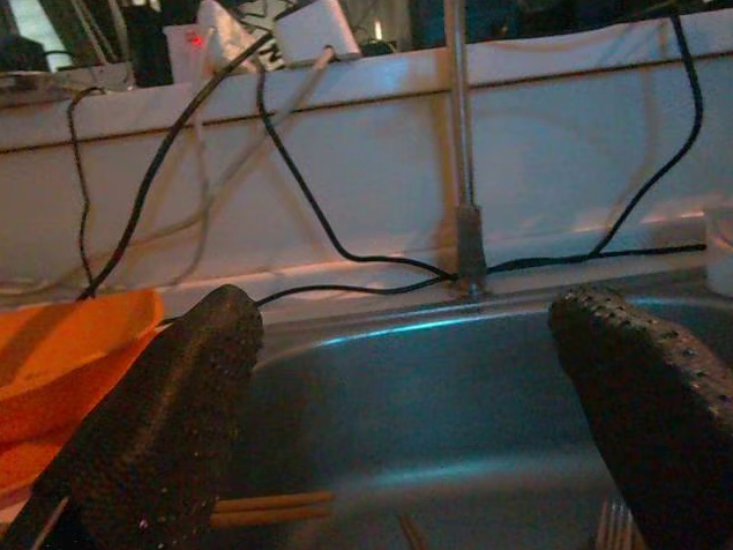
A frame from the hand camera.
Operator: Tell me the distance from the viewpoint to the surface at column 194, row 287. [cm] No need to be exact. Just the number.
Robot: 50
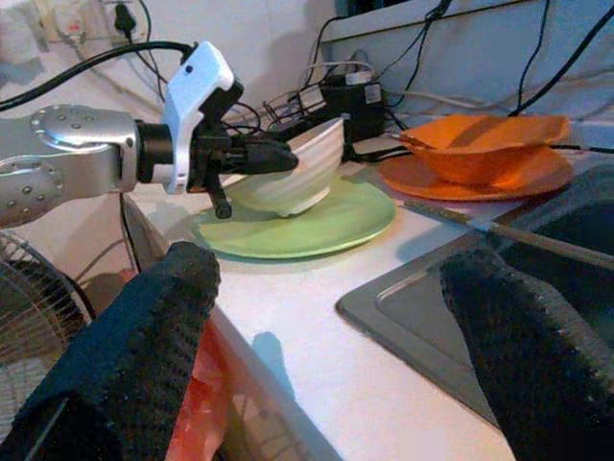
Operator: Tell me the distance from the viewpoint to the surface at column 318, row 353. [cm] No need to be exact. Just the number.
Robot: 25
